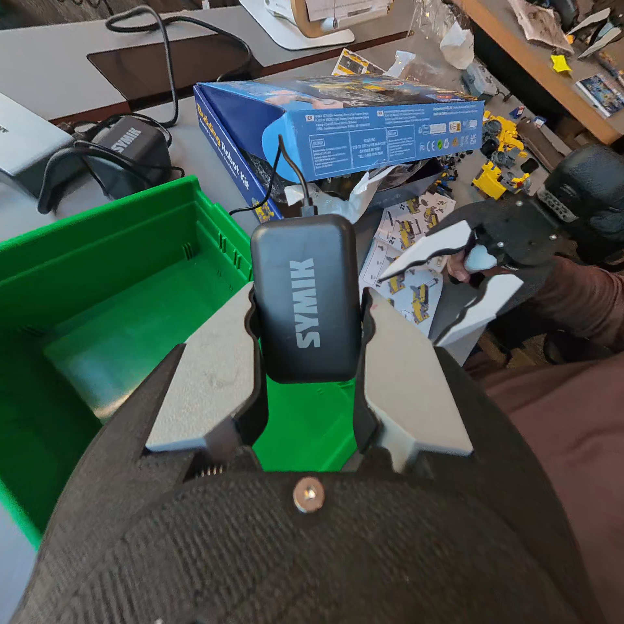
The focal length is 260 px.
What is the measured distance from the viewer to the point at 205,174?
0.364 meters

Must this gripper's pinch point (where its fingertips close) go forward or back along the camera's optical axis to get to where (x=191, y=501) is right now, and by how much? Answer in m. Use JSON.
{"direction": "back", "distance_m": 0.104}

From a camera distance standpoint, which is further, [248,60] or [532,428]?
[248,60]

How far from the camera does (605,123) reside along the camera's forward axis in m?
0.686

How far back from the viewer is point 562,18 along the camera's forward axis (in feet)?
2.625

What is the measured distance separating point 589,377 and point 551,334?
20.6 cm

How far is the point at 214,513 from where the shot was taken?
47 mm

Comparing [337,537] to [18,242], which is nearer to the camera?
[337,537]

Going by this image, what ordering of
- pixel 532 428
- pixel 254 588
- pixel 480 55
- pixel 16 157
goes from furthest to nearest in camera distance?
pixel 480 55 → pixel 532 428 → pixel 16 157 → pixel 254 588

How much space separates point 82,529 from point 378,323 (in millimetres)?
93

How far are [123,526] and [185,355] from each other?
0.048m

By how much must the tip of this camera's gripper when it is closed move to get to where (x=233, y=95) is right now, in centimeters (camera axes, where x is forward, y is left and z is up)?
(12.6, 8.3, 21.6)

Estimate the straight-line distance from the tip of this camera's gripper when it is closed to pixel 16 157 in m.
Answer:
0.339

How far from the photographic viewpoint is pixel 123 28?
394mm

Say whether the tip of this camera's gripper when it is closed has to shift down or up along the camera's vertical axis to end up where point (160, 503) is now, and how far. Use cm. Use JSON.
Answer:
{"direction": "down", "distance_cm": 5.1}

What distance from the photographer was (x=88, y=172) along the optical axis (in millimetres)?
312

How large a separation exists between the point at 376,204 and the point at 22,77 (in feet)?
1.603

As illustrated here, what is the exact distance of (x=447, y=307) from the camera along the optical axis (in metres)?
0.412

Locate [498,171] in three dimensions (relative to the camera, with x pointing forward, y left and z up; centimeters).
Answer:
(49.9, -35.5, 26.8)

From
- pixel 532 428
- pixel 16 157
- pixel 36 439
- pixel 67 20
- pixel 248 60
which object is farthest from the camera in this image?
pixel 67 20

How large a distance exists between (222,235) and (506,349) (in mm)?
1546

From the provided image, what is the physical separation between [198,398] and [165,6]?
229.0 cm

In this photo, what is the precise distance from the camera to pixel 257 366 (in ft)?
0.275

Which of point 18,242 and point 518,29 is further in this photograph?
point 518,29

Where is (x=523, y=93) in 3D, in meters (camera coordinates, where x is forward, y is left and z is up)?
(0.787, -0.635, 0.658)

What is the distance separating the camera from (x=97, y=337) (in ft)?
0.850

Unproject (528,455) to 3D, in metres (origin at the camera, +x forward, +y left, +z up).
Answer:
(0.060, -0.050, -0.033)
